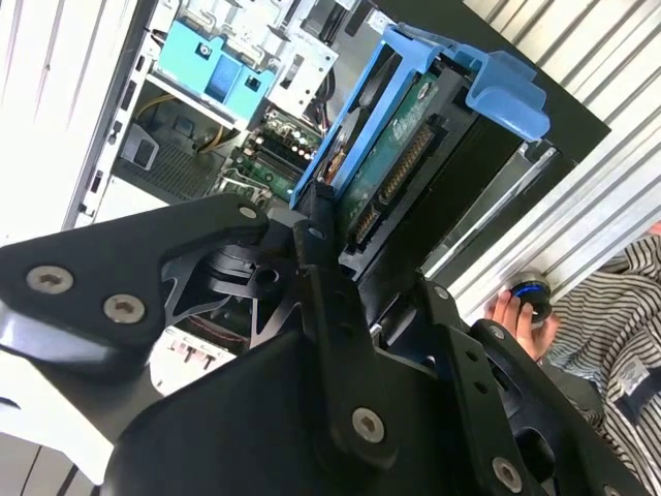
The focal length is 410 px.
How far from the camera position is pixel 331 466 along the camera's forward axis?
0.197 ft

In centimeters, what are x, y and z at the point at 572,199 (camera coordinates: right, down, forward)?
(33.3, -6.3, 55.4)

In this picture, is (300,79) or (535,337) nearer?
(300,79)

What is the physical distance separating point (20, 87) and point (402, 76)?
557 mm

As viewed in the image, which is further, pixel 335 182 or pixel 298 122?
pixel 298 122

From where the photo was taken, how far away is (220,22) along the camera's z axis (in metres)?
0.304

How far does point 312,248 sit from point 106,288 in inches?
2.13

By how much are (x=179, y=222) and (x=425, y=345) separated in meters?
0.071

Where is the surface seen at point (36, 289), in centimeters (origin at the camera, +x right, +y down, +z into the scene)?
(-4.5, 0.7, 6.3)

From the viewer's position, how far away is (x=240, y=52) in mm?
314

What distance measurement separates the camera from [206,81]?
321 mm

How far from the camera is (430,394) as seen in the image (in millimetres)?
87

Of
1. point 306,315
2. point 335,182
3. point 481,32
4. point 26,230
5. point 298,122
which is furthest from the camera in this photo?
point 26,230

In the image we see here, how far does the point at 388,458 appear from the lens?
0.199 ft

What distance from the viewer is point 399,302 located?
13.3cm

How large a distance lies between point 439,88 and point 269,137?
16.10 inches

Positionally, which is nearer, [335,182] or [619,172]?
[335,182]

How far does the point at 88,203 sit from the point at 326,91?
0.248m

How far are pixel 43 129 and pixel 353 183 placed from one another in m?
0.547

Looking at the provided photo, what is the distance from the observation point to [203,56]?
0.314 metres

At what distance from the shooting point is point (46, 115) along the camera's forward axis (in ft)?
1.684

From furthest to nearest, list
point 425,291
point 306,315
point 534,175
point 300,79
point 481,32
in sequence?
point 534,175
point 300,79
point 481,32
point 425,291
point 306,315

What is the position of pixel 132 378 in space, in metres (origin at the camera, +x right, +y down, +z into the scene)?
(-0.032, 0.022, 0.067)
